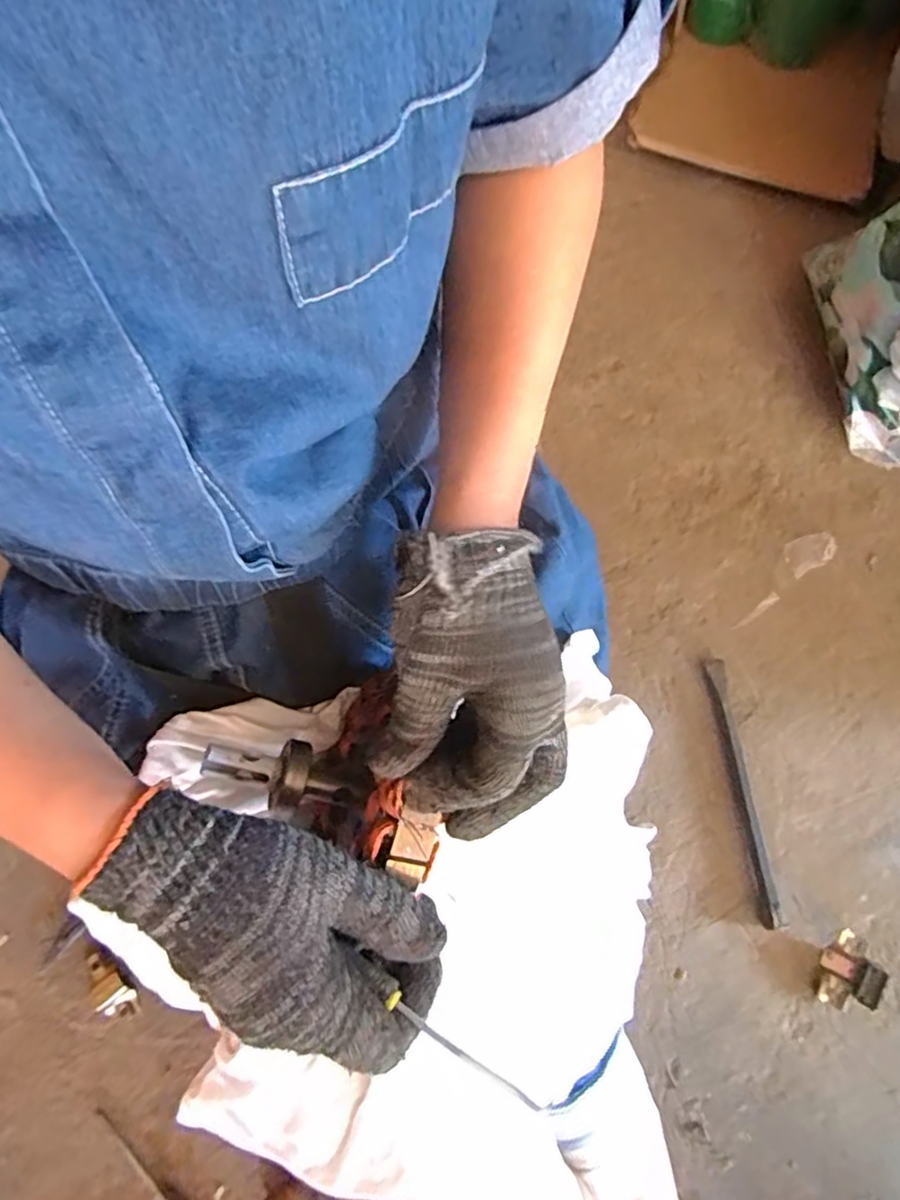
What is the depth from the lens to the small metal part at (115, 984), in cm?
64.1
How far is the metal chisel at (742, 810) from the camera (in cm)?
68.5
